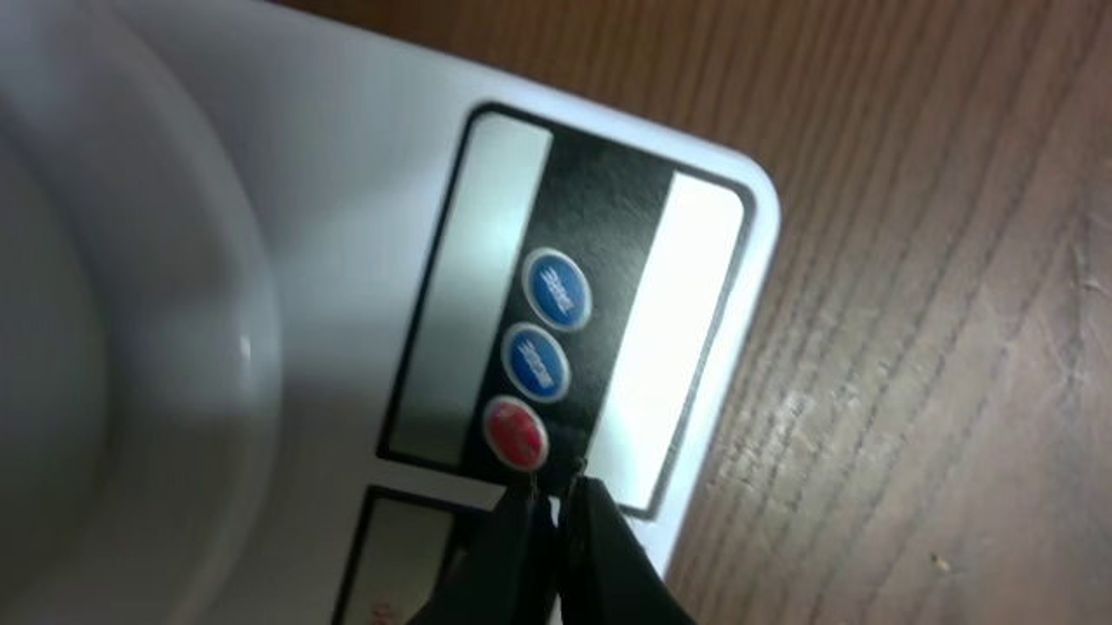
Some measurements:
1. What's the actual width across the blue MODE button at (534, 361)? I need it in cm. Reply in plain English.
The width of the blue MODE button at (534, 361) is 1.2 cm.
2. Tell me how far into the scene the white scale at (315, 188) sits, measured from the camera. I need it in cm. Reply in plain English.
From where the picture was taken, the white scale at (315, 188) is about 10.0 cm away.
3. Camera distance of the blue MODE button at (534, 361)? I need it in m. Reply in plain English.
From where the picture was taken, the blue MODE button at (534, 361) is about 0.107 m away.
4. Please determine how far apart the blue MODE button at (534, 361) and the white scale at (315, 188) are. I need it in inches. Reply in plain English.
The distance from the blue MODE button at (534, 361) to the white scale at (315, 188) is 2.0 in.
